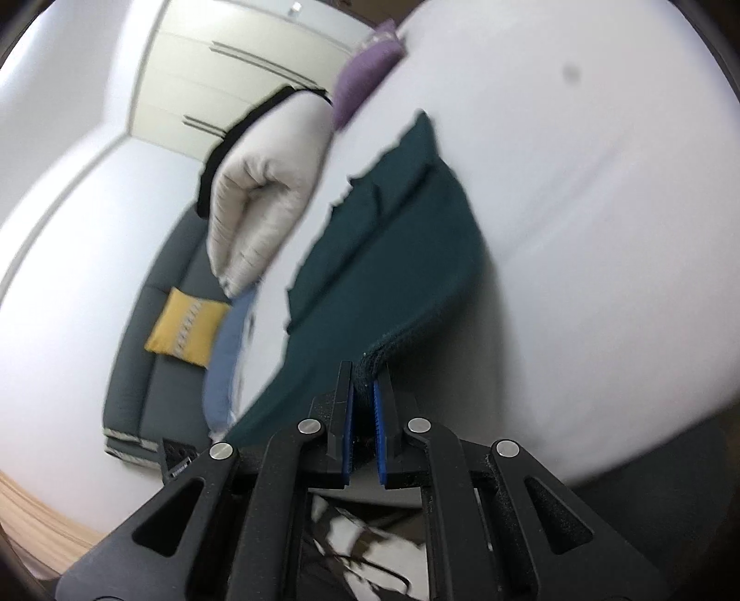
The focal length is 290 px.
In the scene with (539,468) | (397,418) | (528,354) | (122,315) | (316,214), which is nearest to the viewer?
(539,468)

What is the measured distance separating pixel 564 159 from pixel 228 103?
2.704m

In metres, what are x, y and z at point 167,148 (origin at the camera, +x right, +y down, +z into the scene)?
(-1.982, -1.521, 2.095)

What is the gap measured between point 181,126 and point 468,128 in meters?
2.860

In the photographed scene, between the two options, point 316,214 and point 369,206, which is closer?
point 369,206

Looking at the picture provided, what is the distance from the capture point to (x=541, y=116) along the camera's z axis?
204 millimetres

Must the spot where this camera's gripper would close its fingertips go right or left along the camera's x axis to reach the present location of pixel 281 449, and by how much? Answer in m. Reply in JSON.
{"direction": "left", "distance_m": 0.023}

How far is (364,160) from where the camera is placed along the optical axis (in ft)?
2.007

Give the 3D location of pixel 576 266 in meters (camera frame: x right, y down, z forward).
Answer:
(0.147, -0.022, 0.157)

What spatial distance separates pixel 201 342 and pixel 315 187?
0.944 metres

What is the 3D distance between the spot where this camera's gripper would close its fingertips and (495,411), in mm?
120

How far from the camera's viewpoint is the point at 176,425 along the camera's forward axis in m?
1.120

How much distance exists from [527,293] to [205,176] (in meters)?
1.252

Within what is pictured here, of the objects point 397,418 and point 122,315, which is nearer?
point 397,418

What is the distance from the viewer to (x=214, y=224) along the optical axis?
1.089m

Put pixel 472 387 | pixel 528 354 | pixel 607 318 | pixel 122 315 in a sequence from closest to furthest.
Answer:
pixel 607 318 < pixel 528 354 < pixel 472 387 < pixel 122 315

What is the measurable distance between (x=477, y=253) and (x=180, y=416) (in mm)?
1512

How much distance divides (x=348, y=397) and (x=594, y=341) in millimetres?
152

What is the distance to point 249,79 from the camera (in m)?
1.736

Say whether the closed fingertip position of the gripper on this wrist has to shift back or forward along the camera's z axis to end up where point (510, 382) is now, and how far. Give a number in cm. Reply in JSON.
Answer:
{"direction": "forward", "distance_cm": 5.2}

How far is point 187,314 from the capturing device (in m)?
1.316

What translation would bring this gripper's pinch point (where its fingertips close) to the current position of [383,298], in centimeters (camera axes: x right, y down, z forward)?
(2.4, -3.6, 22.0)

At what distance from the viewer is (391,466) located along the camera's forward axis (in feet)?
0.222

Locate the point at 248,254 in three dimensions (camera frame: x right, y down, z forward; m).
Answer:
(-0.500, -0.194, 1.168)

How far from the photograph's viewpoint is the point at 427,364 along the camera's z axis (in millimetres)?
261

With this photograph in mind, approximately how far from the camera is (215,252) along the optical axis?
4.035 ft

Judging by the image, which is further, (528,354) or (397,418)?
(528,354)
